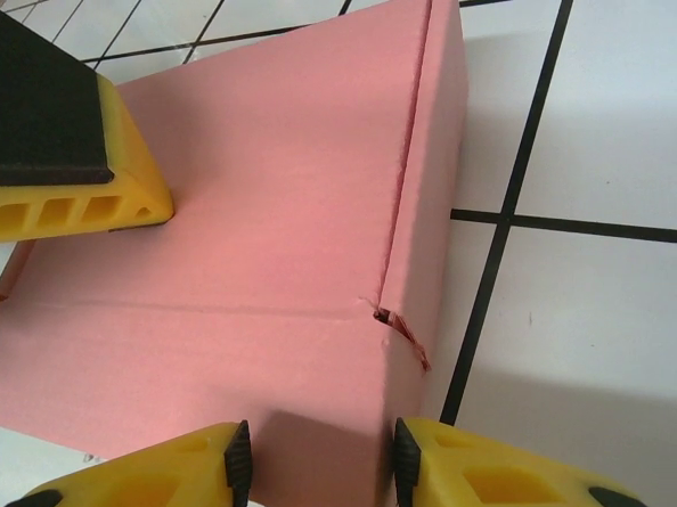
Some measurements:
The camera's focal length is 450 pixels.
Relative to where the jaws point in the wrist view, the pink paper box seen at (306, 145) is 0.050 meters up.
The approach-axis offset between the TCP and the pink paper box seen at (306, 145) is 0.059 meters.
